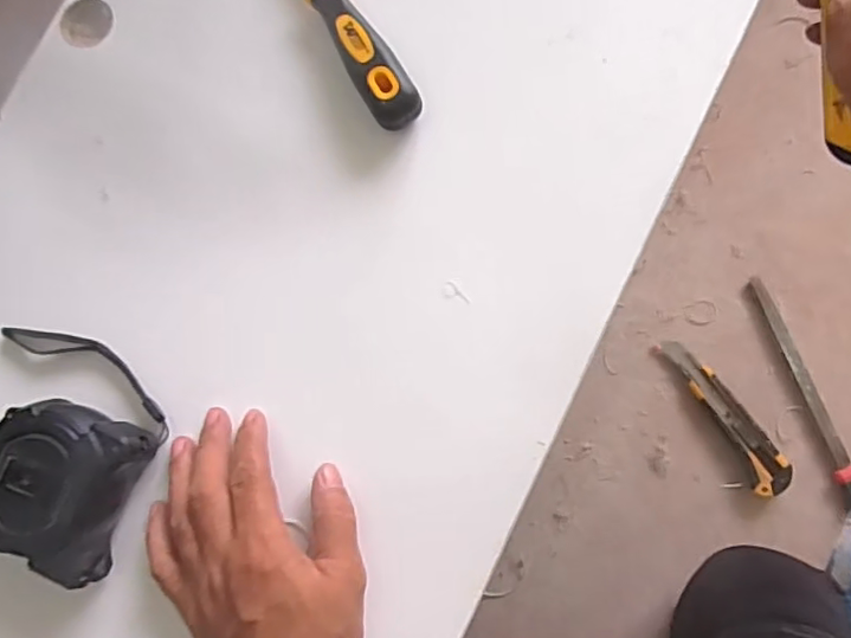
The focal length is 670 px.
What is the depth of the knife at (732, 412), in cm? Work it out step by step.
Edge pixels: (673, 341), (777, 496)
Actual span parallel to the image plane ≈ 17.9 cm
Span in the image = √((777 − 673)² + (496 − 341)²) = 187 px
Depth = focal length × actual span ÷ span in the image = 670 × 17.9 ÷ 187 = 64.1 cm
